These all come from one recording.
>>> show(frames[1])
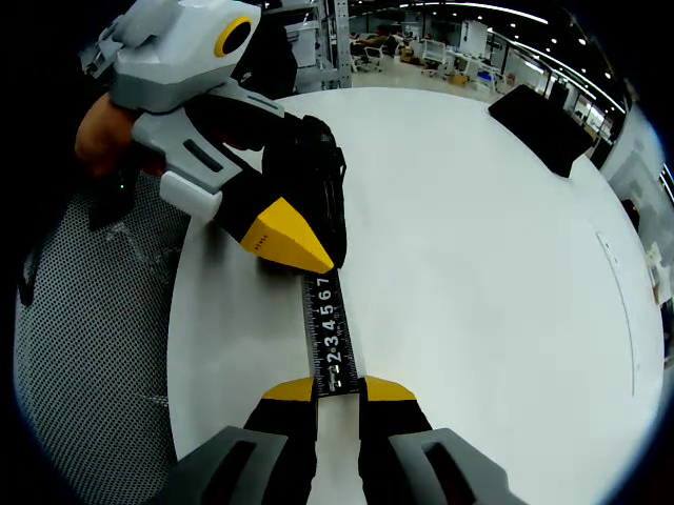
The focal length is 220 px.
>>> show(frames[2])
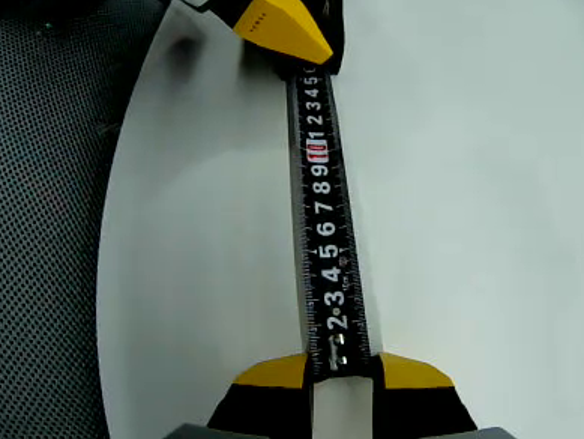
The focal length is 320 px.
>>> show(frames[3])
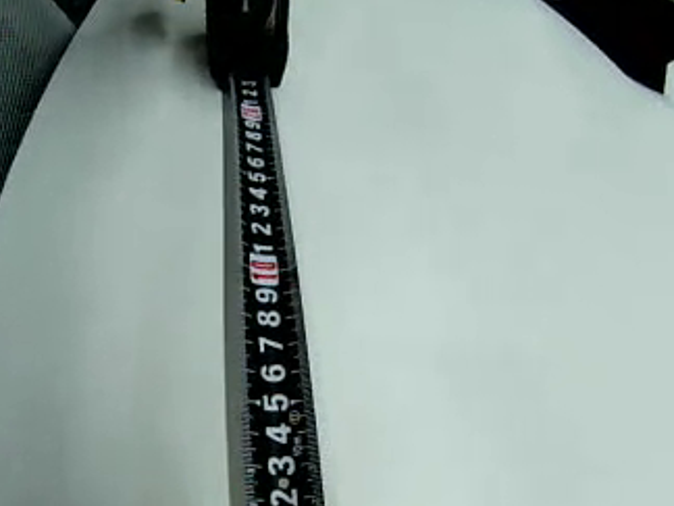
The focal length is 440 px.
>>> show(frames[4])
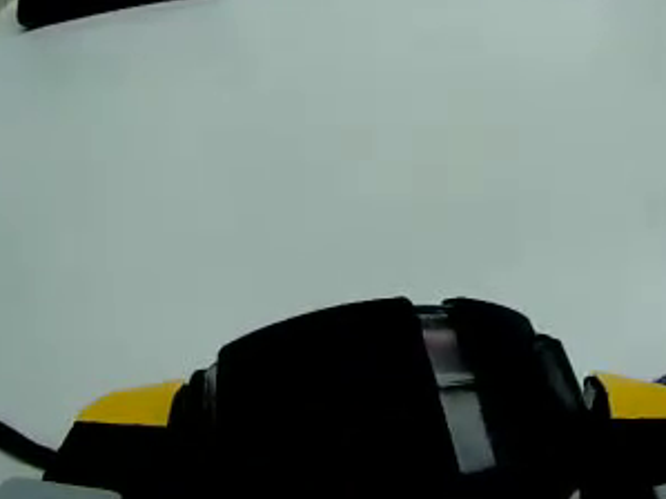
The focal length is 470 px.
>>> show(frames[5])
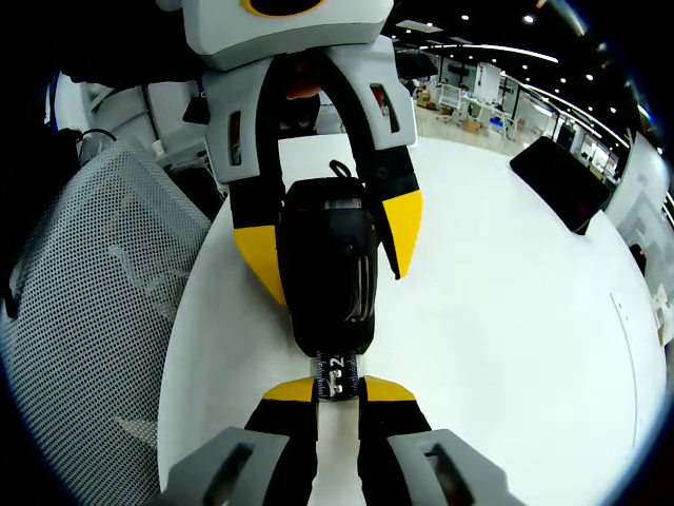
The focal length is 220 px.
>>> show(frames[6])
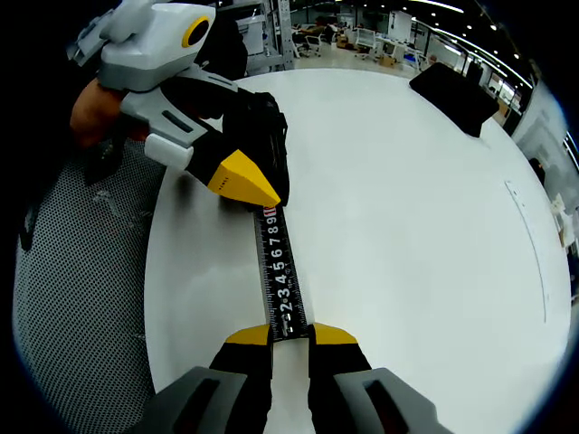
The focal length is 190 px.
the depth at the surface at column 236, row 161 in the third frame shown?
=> around 0.196 m
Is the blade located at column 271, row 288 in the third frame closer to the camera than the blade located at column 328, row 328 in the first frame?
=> no
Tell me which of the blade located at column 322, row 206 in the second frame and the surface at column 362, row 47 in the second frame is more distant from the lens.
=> the surface at column 362, row 47 in the second frame
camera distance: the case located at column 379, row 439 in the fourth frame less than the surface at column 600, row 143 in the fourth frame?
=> yes
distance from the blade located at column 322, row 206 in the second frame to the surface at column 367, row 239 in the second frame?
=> around 0.028 m
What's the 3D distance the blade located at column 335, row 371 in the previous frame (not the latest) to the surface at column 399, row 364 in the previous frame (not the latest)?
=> around 0.044 m
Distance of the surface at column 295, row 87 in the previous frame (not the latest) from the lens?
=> around 0.094 m
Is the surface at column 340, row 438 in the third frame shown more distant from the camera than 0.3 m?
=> no
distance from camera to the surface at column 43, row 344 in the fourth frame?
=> around 0.170 m
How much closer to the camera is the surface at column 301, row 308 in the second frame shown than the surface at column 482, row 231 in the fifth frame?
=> 0.074 m
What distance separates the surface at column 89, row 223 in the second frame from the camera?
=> around 0.186 m
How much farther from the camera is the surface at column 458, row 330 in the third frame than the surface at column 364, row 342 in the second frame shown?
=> 0.059 m
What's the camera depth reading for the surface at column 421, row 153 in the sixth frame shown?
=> around 0.199 m
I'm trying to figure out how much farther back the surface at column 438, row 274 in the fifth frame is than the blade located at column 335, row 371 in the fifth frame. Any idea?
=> around 0.058 m
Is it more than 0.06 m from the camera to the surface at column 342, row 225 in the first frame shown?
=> yes
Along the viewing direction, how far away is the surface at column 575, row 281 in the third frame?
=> around 0.196 m
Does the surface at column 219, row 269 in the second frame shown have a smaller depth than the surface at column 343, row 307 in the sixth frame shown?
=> no
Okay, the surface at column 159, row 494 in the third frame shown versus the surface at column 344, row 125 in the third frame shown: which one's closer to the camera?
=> the surface at column 159, row 494 in the third frame shown
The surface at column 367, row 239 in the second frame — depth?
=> around 0.143 m
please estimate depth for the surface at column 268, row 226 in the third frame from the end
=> around 0.211 m
